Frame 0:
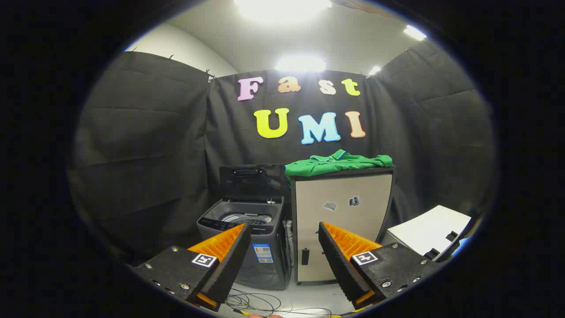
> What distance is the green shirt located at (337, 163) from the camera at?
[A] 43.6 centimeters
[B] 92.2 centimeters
A
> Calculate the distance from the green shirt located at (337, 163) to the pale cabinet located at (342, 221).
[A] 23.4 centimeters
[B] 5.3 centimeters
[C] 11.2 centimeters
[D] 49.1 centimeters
A
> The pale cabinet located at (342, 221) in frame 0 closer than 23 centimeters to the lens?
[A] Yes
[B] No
B
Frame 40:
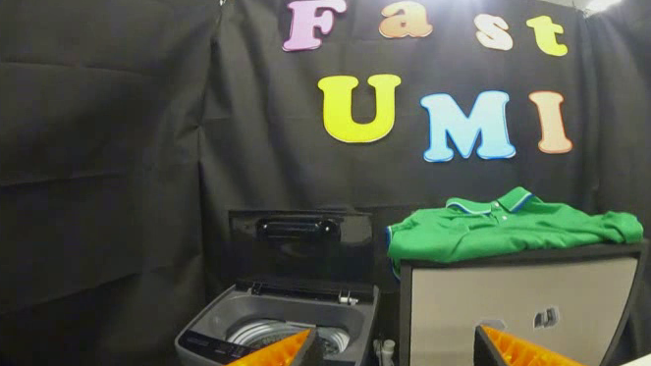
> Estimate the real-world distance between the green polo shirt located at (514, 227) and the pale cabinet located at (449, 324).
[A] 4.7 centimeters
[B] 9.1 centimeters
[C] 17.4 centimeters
C
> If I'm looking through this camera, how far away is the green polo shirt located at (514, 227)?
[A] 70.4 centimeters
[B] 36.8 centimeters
B
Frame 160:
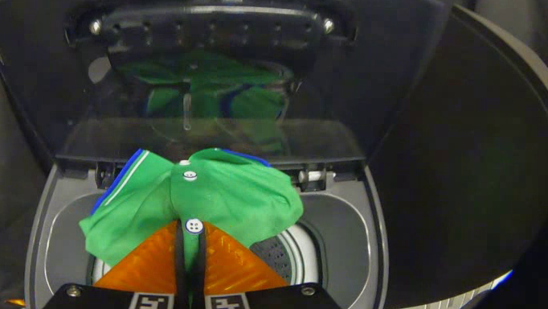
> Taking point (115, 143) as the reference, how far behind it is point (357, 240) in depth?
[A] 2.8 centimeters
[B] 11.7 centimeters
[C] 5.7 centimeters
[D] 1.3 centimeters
C
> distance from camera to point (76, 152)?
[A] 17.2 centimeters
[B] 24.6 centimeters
B
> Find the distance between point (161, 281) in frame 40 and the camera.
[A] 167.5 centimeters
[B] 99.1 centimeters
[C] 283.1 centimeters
B
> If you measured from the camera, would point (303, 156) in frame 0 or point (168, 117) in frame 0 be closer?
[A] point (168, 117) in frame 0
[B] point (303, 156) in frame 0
A
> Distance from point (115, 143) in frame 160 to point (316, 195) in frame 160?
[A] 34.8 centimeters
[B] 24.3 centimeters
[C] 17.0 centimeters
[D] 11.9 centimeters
B
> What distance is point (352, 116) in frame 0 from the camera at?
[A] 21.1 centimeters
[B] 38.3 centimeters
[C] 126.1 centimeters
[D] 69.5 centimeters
C
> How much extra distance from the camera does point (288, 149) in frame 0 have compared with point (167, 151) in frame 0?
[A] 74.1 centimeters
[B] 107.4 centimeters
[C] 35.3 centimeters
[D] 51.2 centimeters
D
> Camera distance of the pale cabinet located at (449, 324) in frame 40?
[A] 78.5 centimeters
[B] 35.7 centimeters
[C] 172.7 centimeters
B
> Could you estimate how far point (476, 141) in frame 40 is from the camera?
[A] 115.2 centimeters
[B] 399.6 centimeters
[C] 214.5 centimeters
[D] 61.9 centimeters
A
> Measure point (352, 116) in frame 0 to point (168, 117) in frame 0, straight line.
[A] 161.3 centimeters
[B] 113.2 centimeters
A
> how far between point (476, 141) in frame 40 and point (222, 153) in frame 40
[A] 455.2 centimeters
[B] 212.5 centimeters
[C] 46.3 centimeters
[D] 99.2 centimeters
D
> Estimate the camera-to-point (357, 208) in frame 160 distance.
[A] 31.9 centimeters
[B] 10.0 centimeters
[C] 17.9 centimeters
A
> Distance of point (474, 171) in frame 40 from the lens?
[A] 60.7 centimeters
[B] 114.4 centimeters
B
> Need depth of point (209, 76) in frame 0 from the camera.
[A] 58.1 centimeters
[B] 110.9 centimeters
B
